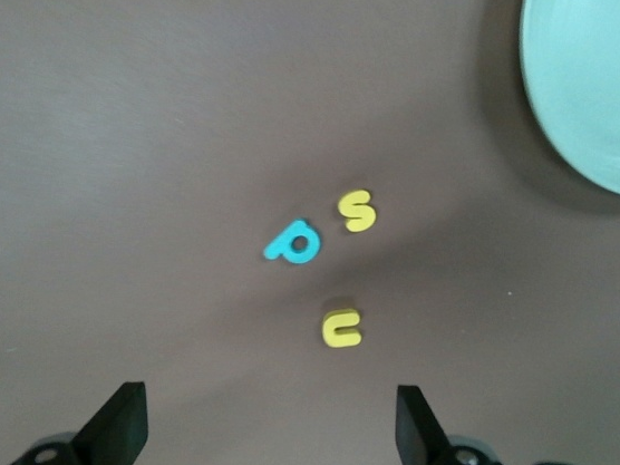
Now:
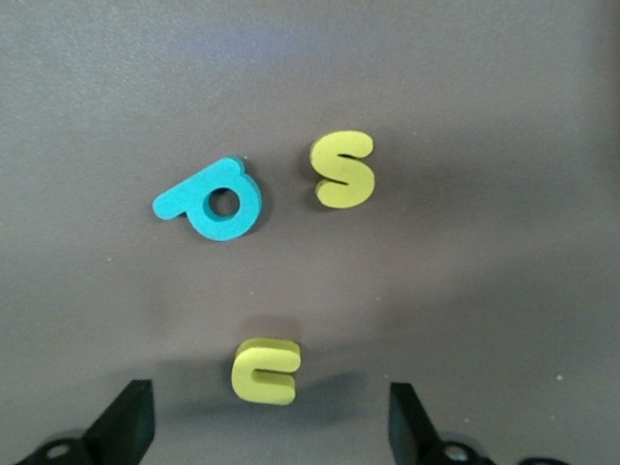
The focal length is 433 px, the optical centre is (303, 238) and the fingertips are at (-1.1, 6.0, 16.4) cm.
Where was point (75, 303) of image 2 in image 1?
[229, 316]
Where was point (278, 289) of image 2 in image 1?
[337, 281]
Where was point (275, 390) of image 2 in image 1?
[349, 337]
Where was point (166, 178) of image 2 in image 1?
[266, 237]
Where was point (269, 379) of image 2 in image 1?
[344, 332]
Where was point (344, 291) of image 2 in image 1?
[373, 274]
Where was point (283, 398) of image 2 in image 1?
[354, 340]
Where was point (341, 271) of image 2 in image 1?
[369, 263]
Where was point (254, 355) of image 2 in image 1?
[333, 320]
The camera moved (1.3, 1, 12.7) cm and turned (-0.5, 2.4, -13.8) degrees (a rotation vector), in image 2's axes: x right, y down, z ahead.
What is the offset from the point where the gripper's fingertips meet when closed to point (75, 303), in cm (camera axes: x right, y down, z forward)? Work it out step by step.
In image 1: (229, 316)
Lens distortion: small
Corrected for the turn = (229, 316) rotated by (0.5, -2.4, 13.8) degrees = (194, 291)
Shift in x = 194 - 75 = 119 px
Pixels from centre = 194 - 303 = -109 px
Depth = (focal length * move right - pixels from centre * move ahead) / shift = (433 * 1.3 - (-109) * 12.7) / 119 = (562.9 - (-1384.3)) / 119 = 1947.2 / 119 = 16.4 cm
Right of the camera = (x - centre x) * depth / focal length = (75 - 303) * 16.4 / 433 = -8.6 cm
Down from the camera = (y - centre y) * depth / focal length = (303 - 238) * 16.4 / 433 = 2.5 cm
From the fingertips = (right, down, depth) - fingertips = (-8.6, 2.5, 16.4) - (-1.1, 6.0, 16.4) = (-7.5, -3.5, 0.0) cm
Would the fingertips close on that exact spot? no
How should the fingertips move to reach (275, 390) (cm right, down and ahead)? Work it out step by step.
In image 1: (349, 337)
Lens distortion: small
Corrected for the turn = (349, 337) rotated by (0.5, -2.4, 13.8) degrees = (306, 339)
Shift in y = 339 - 390 = -51 px
Pixels from centre = 339 - 238 = 101 px
Depth = (focal length * move down - pixels from centre * move ahead) / shift = (433 * 1 - 101 * 12.7) / (-51) = (433 - 1282.7) / (-51) = -849.7 / (-51) = 16.7 cm
Right of the camera = (x - centre x) * depth / focal length = (275 - 303) * 16.7 / 433 = -1.1 cm
Down from the camera = (y - centre y) * depth / focal length = (390 - 238) * 16.7 / 433 = 5.9 cm
From the fingertips = (right, down, depth) - fingertips = (-1.1, 5.9, 16.7) - (-1.1, 6.0, 16.4) = (0.0, -0.1, 0.3) cm
Would the fingertips close on that exact spot? yes
